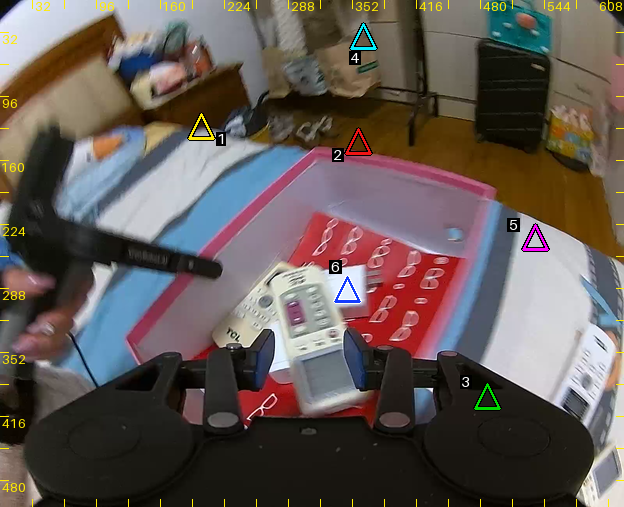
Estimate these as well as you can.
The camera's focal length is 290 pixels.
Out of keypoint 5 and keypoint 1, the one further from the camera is keypoint 1.
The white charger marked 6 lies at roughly 29 cm from the camera.
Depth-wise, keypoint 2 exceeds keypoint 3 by 125 cm.
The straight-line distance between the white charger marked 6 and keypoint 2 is 123 cm.
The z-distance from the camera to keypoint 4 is 114 cm.
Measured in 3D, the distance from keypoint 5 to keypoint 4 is 146 cm.
